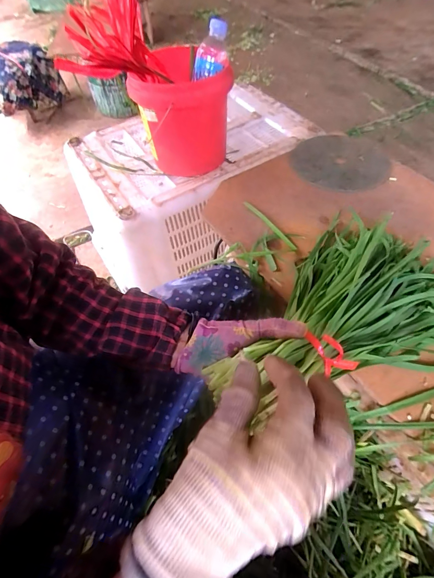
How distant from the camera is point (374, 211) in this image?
0.619 metres

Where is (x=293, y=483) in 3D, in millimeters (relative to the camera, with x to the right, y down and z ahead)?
(41, 105, 169)

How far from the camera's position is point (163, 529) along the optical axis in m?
0.167

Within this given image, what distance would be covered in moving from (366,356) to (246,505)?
0.922ft

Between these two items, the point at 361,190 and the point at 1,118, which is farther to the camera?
the point at 1,118

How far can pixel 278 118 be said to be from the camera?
33.36 inches

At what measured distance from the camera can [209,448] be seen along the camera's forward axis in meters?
0.186

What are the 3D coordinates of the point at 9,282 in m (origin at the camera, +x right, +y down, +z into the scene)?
(-0.184, -0.006, 0.278)

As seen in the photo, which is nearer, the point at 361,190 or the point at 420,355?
the point at 420,355

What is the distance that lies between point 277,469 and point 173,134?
0.633 meters

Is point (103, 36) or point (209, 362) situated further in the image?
point (103, 36)

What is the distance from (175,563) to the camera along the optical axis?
15.9 cm

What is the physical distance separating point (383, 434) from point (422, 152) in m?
1.432

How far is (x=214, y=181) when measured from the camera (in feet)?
2.301

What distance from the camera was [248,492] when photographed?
0.167 meters

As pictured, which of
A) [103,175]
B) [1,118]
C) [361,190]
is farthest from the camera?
[1,118]

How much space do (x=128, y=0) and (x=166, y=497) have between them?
65.7cm

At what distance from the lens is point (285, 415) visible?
187mm

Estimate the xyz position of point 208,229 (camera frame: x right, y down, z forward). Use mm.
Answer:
(-19, -141, 746)

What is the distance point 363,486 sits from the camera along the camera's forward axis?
17.13 inches

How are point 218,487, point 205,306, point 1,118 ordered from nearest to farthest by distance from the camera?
point 218,487 → point 205,306 → point 1,118

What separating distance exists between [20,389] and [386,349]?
425 millimetres

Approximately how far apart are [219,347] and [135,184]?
52.7cm
